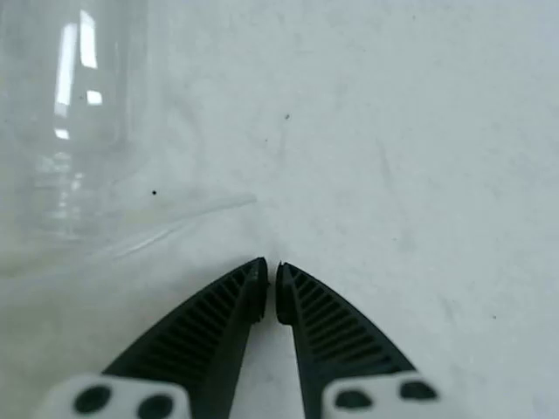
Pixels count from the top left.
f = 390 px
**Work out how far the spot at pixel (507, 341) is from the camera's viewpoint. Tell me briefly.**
The spot at pixel (507, 341) sits 18.4 centimetres from the camera.

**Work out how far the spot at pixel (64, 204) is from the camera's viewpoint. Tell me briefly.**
The spot at pixel (64, 204) sits 12.9 centimetres from the camera.

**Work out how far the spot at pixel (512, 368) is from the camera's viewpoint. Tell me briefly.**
The spot at pixel (512, 368) sits 18.2 centimetres from the camera.

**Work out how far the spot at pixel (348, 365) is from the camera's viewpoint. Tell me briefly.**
The spot at pixel (348, 365) sits 8.7 centimetres from the camera.

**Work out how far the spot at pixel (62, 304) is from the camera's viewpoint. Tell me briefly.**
The spot at pixel (62, 304) sits 12.6 centimetres from the camera.

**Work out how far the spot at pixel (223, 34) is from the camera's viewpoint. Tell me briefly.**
The spot at pixel (223, 34) sits 16.3 centimetres from the camera.

